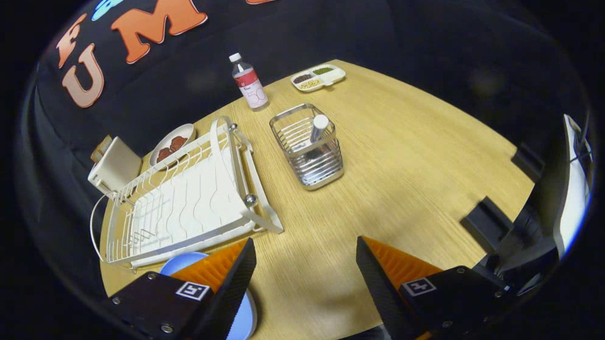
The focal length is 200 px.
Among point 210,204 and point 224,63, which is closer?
point 210,204

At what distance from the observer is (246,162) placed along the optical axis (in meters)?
0.365

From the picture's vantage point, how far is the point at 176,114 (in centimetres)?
63.7

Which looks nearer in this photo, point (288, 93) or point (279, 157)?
point (279, 157)

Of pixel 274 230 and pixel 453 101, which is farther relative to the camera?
pixel 453 101

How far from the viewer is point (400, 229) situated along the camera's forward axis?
0.672 ft

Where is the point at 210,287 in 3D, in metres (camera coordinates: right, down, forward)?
(-0.044, 0.067, 0.073)

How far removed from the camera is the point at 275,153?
374 mm

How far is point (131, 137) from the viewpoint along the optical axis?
60.9cm

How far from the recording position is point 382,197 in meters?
0.241

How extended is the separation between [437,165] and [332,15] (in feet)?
2.393

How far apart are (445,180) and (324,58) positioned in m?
0.703

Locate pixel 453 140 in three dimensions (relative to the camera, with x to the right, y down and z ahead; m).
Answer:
(0.252, -0.052, 0.258)

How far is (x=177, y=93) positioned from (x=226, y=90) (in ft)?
0.641

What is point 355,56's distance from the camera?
67.8cm

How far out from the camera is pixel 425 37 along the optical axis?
0.492 meters

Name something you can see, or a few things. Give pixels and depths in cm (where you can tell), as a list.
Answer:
- basket (308, 154): 24.5 cm
- blue plate (243, 319)
- spoon (318, 129)

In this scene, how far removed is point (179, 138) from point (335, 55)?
2.233ft
